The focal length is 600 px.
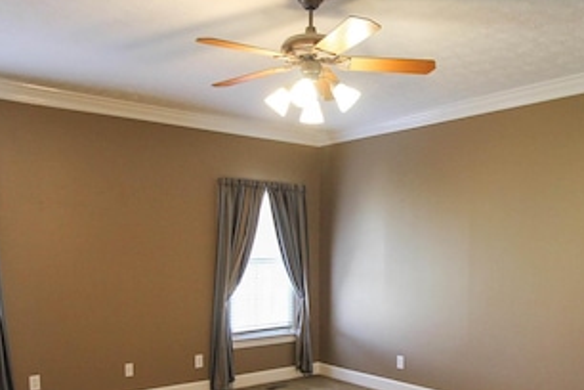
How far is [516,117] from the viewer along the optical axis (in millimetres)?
4930

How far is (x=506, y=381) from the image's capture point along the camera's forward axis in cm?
476

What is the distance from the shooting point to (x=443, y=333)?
5.29 m

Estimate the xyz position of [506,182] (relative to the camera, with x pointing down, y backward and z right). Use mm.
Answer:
(-85, -4951, 1770)

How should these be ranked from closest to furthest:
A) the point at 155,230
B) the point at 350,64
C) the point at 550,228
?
the point at 350,64 < the point at 550,228 < the point at 155,230

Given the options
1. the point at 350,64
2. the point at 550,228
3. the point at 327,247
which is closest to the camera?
the point at 350,64

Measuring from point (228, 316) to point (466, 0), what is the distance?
12.2 feet

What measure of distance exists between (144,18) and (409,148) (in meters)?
3.06

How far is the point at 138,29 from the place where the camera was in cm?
363

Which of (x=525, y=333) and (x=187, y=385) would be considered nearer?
(x=525, y=333)

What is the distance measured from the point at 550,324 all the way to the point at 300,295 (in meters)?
2.66

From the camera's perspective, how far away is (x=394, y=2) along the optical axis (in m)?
3.18

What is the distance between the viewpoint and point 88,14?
11.2 feet

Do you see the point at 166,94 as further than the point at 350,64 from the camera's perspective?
Yes

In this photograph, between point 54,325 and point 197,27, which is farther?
point 54,325

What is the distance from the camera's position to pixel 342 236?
253 inches

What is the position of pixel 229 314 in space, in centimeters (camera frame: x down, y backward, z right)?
(120, -585, -61)

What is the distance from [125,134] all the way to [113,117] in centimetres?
17

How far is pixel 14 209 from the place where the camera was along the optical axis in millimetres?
4785

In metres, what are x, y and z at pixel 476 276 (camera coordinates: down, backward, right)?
(0.71, -5.08, 1.59)

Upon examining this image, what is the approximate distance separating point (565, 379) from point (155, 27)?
3.78m

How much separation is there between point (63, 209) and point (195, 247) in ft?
4.11

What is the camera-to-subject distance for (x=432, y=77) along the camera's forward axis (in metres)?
4.48
